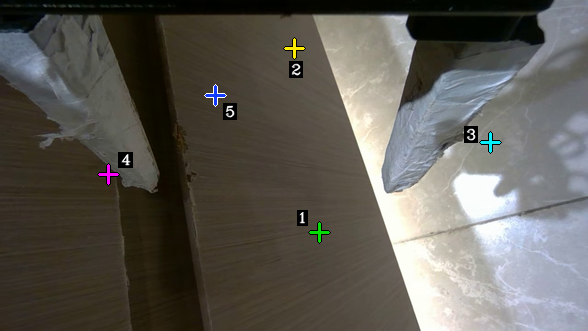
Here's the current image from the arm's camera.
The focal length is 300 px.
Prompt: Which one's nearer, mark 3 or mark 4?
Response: mark 4

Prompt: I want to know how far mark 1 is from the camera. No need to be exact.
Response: 21 cm

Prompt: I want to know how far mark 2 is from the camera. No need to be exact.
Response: 29 cm

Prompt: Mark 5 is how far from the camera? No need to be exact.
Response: 17 cm

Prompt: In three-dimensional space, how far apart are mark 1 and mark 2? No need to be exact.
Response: 18 cm

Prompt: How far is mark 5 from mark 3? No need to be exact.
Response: 47 cm

